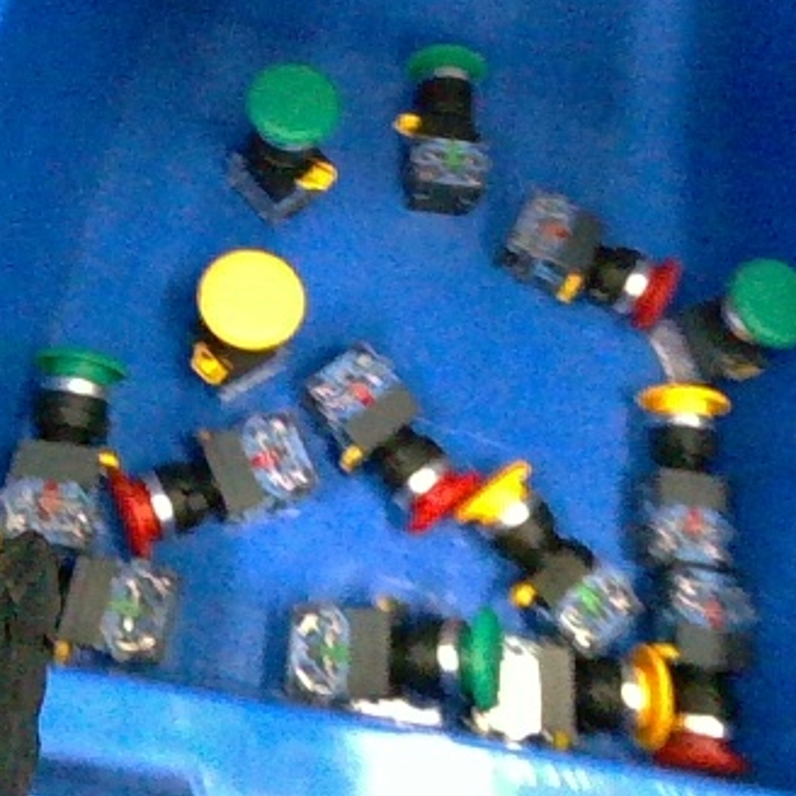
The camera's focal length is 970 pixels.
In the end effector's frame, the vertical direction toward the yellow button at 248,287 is down.
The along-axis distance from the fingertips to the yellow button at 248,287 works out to 9.6 in.
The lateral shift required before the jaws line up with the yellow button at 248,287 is 1.8 in left.
